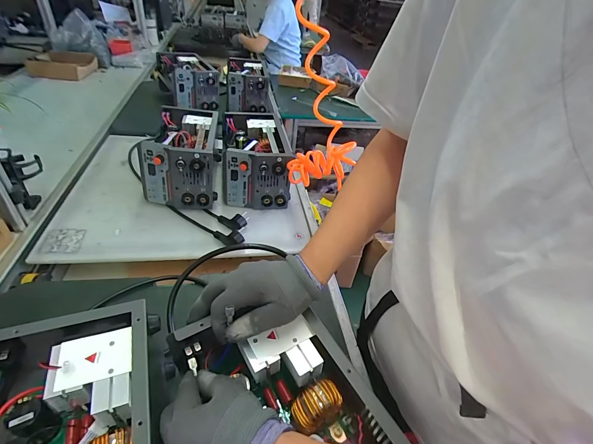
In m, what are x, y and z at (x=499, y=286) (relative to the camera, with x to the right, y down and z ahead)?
(0.133, 0.042, 0.209)

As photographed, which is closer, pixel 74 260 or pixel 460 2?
pixel 460 2

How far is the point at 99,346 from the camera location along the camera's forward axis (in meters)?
0.340

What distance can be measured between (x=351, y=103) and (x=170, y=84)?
2.653 ft

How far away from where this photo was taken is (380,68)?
32.6cm

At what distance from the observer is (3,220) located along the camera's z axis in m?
0.631

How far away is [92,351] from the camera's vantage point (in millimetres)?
335

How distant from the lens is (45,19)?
158.1 cm

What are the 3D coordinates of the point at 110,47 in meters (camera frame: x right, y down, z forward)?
(-0.937, -0.880, 1.608)

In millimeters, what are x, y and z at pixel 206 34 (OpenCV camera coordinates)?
(-641, -1337, 2274)

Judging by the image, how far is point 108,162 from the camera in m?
0.934

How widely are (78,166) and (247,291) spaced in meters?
0.840

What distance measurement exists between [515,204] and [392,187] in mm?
185

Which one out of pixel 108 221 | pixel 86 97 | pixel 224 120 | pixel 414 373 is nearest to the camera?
pixel 414 373

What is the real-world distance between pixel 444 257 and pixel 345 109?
4.398 ft

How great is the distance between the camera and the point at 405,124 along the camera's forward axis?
0.338 metres

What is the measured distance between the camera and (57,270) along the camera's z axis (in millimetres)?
640

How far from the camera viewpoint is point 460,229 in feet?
0.778

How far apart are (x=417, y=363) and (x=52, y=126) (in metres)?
1.281

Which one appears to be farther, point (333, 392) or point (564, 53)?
point (333, 392)

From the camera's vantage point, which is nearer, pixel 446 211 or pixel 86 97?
pixel 446 211

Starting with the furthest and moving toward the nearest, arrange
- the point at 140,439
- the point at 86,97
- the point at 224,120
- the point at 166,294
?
the point at 86,97 > the point at 224,120 > the point at 166,294 > the point at 140,439

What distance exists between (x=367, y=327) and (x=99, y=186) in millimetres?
768
